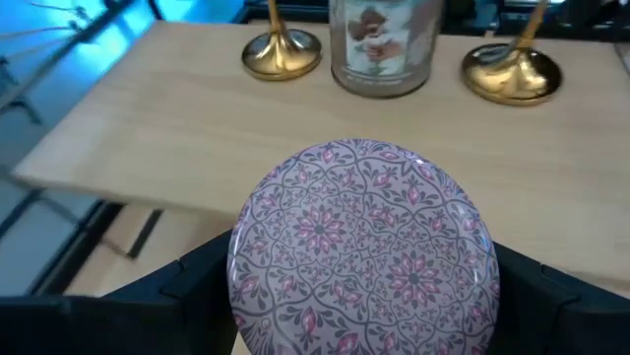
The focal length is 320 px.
What distance is the lilac-pink holder at (363, 246) from the camera at in inches? A rough figure will do. Leave out the unit.
3
Say which is nearer to the lens: the surface at (340, 62) or the surface at (303, 259).
surface at (303, 259)
What depth does the camera see the surface at (105, 209) at in inches? A rough figure will do. Leave out the unit.
14
From the viewpoint of this shot, is the surface at (298, 206) under 6 in away? Answer yes or no.
Yes
Is the surface at (166, 113) more remote from the camera than the surface at (553, 126)? Answer yes or no.
Yes
Q: distance between the surface at (553, 126) and the lilac-pink holder at (363, 246) in inches? A rough figure will do. Leave out the unit.
8
How far is the surface at (155, 73) from where the picture was taken in inches? A rough figure will do. Leave out the unit.
11
